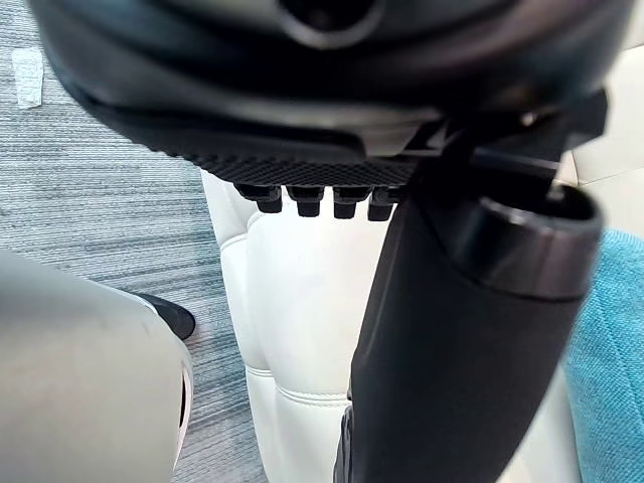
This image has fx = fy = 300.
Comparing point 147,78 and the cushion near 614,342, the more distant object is the cushion near 614,342.
